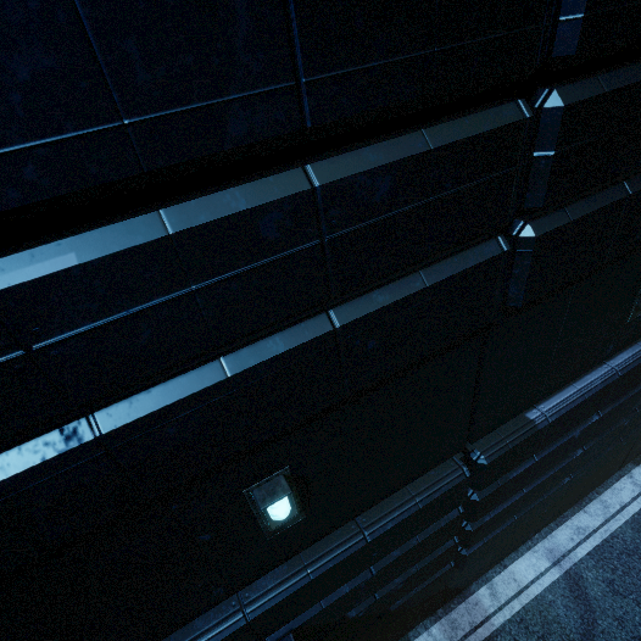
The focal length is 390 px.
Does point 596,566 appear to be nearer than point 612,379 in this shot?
No

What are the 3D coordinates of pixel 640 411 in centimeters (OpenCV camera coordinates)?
(614, 175, 744)

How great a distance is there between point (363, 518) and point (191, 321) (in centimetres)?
367

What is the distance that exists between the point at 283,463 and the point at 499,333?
8.18ft

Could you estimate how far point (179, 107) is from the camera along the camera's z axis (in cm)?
157

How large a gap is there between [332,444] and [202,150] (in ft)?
8.82

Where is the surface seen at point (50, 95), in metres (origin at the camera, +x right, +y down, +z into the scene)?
(-0.93, -0.78, 1.37)

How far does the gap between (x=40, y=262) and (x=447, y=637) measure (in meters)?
10.3

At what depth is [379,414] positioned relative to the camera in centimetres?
367

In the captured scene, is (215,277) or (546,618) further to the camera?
(546,618)

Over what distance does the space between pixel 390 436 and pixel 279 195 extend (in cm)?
285

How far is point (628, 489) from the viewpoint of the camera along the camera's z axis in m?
10.0

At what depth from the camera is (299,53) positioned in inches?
66.1

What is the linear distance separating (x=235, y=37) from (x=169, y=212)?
2.46 ft

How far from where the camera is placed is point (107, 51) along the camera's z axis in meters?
1.39

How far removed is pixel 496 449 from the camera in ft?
16.7

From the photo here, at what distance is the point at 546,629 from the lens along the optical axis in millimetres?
8027

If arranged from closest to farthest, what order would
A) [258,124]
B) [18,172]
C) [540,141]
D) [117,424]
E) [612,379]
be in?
[18,172]
[258,124]
[117,424]
[540,141]
[612,379]

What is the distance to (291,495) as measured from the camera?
11.1 feet

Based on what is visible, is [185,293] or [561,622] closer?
[185,293]

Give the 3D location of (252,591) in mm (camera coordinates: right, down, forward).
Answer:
(-732, 2931, 4127)

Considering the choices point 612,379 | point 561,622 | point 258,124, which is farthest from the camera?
point 561,622

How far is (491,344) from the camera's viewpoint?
401cm
